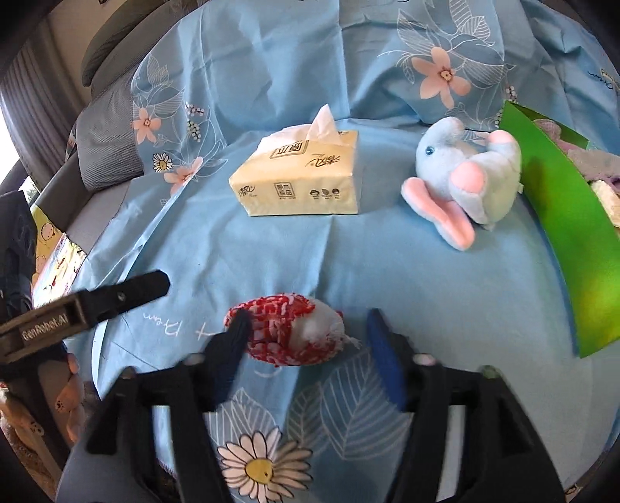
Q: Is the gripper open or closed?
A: The gripper is open.
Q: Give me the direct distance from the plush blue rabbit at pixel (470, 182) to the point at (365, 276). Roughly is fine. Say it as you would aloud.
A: Ten centimetres.
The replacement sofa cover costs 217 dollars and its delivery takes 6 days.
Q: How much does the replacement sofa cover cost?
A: The replacement sofa cover costs 217 dollars.
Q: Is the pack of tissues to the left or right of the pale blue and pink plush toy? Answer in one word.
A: Left
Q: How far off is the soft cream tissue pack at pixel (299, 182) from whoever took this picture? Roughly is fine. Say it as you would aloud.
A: Twenty centimetres.
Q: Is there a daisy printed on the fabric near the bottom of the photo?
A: Yes, a daisy with a yellow centre is printed there.
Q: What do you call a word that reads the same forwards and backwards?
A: A palindrome
